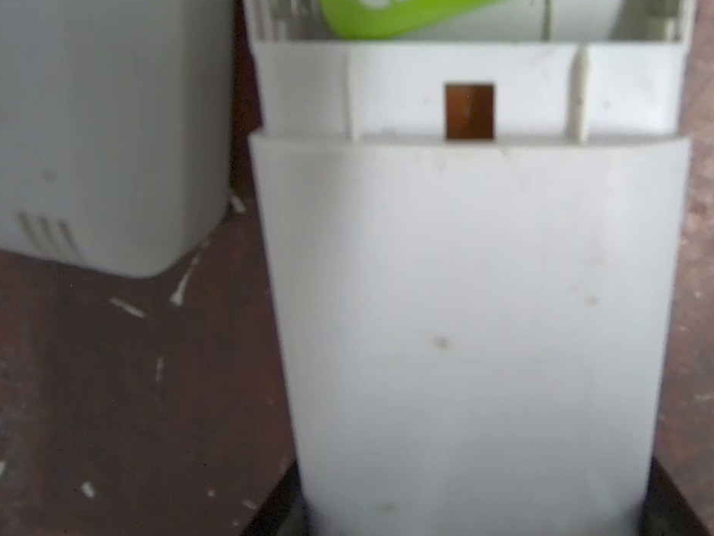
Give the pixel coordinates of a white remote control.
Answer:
[467,328]

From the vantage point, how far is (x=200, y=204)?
0.077 m

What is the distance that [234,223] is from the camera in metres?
0.089

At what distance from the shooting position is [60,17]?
0.205ft

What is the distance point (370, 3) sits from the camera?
5.5 centimetres

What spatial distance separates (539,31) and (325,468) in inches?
2.53

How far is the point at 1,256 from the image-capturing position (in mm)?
102

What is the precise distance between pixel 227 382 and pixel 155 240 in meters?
0.037

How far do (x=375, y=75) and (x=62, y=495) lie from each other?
0.353 feet

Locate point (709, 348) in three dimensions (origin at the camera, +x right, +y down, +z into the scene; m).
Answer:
(0.058, 0.013, 0.077)

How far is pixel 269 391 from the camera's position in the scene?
10.3 cm

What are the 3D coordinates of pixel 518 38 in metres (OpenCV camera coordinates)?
(0.019, -0.025, 0.056)

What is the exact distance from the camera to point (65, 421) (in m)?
0.116

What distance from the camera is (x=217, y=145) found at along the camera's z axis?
77 millimetres

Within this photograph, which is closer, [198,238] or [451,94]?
[451,94]

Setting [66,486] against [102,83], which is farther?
[66,486]

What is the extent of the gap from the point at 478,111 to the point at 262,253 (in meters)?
0.045
